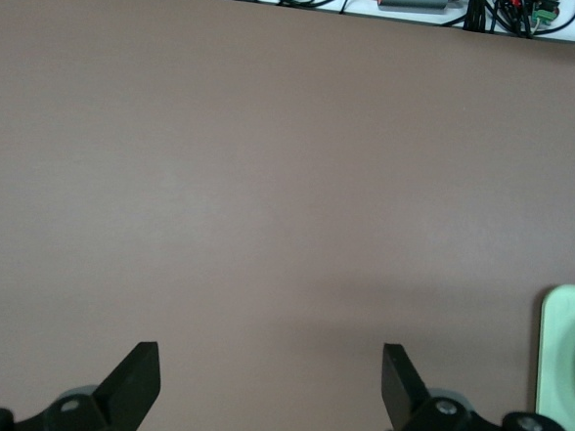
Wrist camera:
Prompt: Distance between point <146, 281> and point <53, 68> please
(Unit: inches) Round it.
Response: 12

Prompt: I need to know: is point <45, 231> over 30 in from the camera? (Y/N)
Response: N

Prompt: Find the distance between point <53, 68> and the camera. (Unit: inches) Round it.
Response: 20

